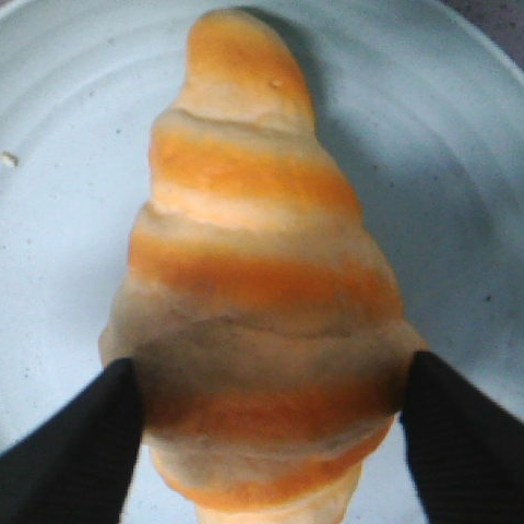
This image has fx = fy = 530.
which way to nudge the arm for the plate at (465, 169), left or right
right
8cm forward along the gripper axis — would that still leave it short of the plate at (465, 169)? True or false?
False.
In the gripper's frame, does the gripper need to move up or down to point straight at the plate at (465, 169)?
up
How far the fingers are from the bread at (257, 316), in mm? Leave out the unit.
19
